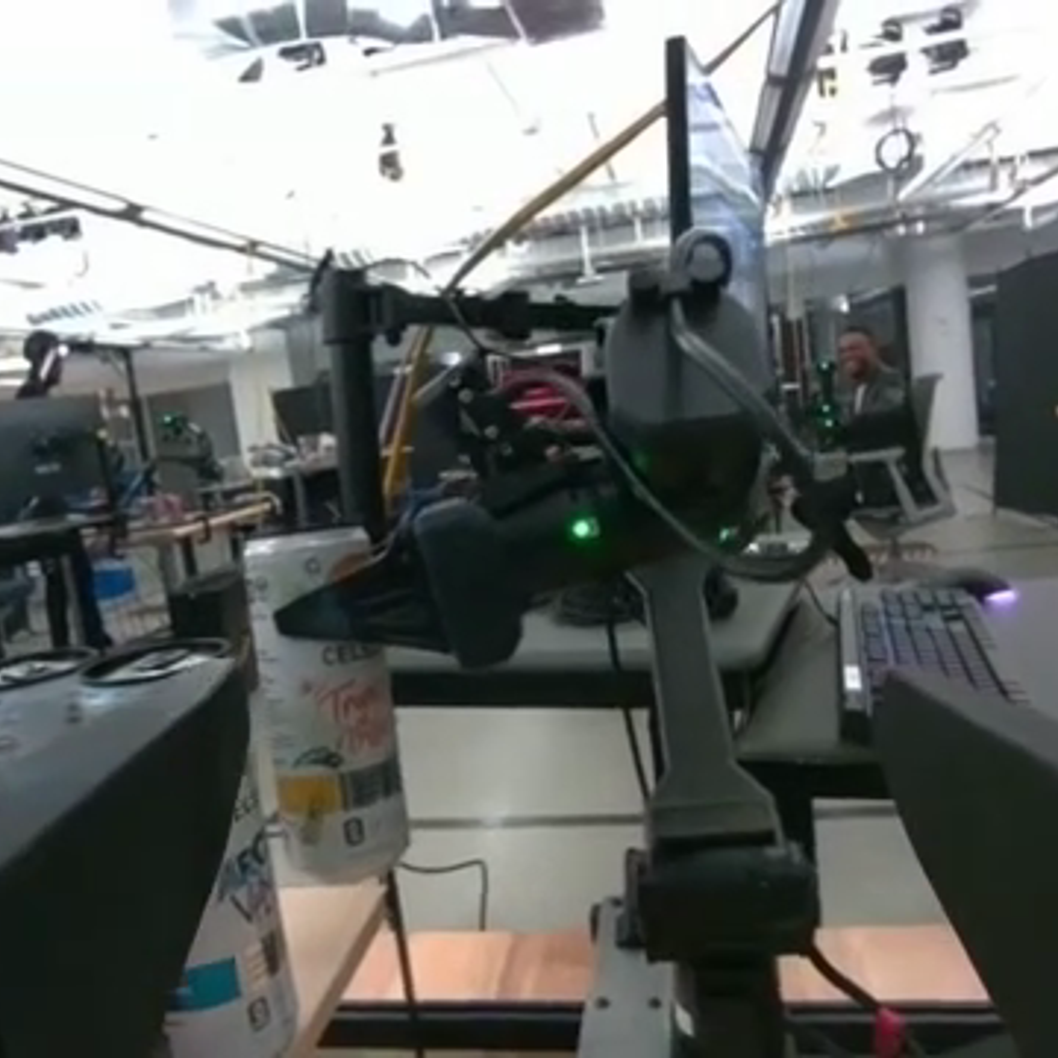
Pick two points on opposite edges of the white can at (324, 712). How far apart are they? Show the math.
Real size ≈ 15.0 cm
Endpoints: (303, 532), (345, 879)
Size in the image = √((345 − 303)² + (879 − 532)²) = 350 px
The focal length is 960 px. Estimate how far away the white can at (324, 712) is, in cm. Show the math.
Depth = focal length × real size ÷ size in the image = 960 × 15.0 ÷ 350 = 41.1 cm
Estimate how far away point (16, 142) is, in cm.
371.6
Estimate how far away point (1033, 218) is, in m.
4.944
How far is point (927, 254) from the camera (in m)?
5.067
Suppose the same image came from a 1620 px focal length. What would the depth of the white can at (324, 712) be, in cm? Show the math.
Depth = focal length × real size ÷ size in the image = 1620 × 15.0 ÷ 350 = 69.4 cm
